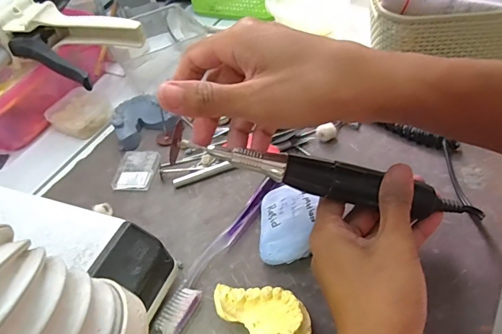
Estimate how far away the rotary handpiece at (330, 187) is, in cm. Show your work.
Edges: (208, 147), (483, 217)
True size ~ 19.6 cm
Size in the image = sqrt((483 - 208)**2 + (217 - 147)**2) = 284 px
Focal length ~ 410 px
Depth = focal length * true size / size in the image = 410 * 19.6 / 284 = 28.3 cm
